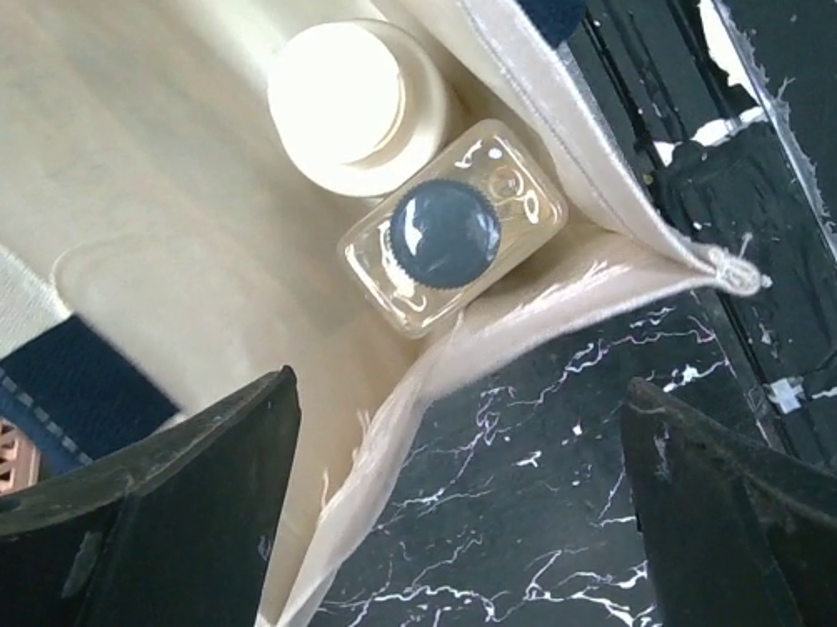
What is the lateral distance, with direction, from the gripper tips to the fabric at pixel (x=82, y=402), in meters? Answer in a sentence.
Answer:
For the fingers to line up with the fabric at pixel (x=82, y=402), the hand should shift 0.093 m to the left.
